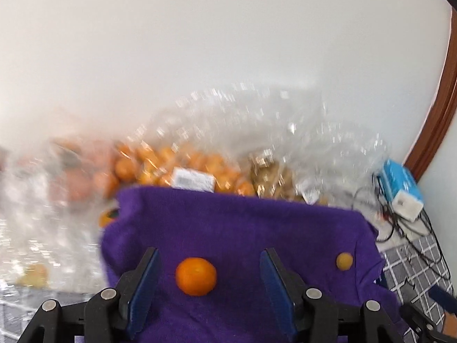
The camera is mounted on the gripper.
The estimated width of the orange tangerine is 4.1 cm.
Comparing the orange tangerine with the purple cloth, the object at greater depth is the purple cloth.
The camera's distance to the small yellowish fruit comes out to 22.9 cm.
